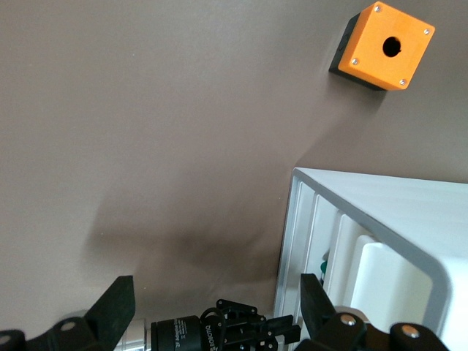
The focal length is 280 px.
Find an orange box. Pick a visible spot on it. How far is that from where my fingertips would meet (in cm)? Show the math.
Where the fingertips would meet: pixel (217, 279), depth ≈ 16.4 cm
Orange box: pixel (384, 43), depth ≈ 32.0 cm
Ahead = object depth - fingertip depth = 32.0 - 16.4 = 15.6 cm
Right of the fingertips ≈ 18.0 cm
Down from the fingertips ≈ -21.2 cm
Straight-line distance = sqrt(ahead^2 + right^2 + down^2) = sqrt(15.6^2 + 18.0^2 + (-21.2)^2) = 31.9 cm
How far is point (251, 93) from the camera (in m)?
0.379
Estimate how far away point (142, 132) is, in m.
0.384
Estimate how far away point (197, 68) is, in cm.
36.8
